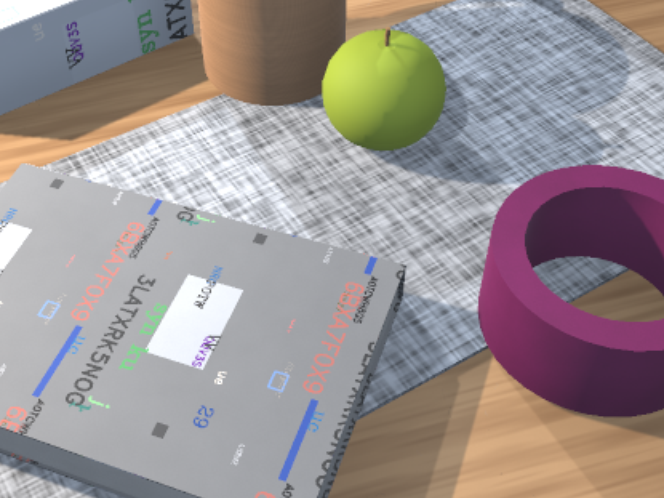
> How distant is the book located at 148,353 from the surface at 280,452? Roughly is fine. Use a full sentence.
The surface at 280,452 and the book located at 148,353 are 7cm apart.
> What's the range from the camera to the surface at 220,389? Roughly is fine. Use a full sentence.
Seen from the camera, the surface at 220,389 lies at a depth of 41cm.
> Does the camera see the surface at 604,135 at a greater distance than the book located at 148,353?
yes
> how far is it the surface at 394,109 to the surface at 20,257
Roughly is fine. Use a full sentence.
Taking depth into account, the surface at 394,109 and the surface at 20,257 are 20cm apart.
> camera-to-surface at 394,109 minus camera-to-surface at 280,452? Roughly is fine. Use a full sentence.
Behind the surface at 280,452, at a greater camera distance, sits the surface at 394,109, by 11cm.
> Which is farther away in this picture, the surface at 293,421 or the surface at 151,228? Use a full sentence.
Of the surface at 293,421 and the surface at 151,228, the one sitting further away is the surface at 151,228.
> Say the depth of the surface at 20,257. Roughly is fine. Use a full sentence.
The surface at 20,257 has a depth from the camera of 46cm.
